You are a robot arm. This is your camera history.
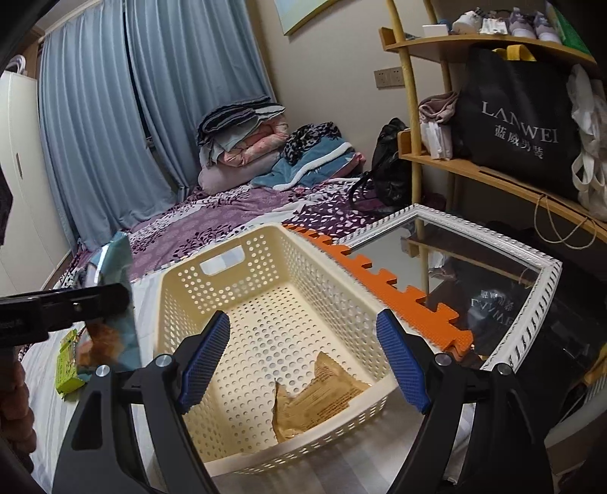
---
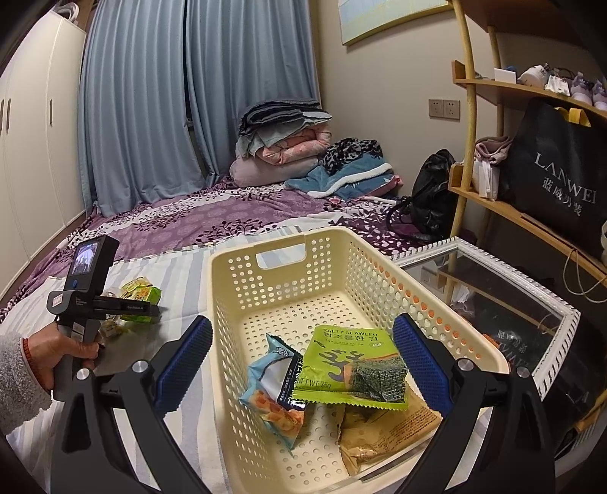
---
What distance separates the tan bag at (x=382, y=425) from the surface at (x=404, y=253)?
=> approx 401 millimetres
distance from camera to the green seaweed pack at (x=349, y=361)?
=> About 170 millimetres.
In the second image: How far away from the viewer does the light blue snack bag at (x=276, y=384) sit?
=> The depth is 185 millimetres.
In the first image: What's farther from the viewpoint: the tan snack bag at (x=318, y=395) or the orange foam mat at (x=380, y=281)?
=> The orange foam mat is the more distant one.
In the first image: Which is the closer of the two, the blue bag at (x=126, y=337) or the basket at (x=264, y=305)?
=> Pretty sure it's the blue bag.
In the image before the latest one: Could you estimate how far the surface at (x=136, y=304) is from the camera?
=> Approximately 453 millimetres.
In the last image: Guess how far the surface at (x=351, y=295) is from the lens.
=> Around 333 millimetres.
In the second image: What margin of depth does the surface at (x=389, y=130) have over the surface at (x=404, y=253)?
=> Depth difference is 592 millimetres.
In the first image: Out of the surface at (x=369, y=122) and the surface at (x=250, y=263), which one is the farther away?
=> The surface at (x=369, y=122) is the more distant one.
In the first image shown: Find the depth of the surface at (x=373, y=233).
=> Depth: 496 millimetres.
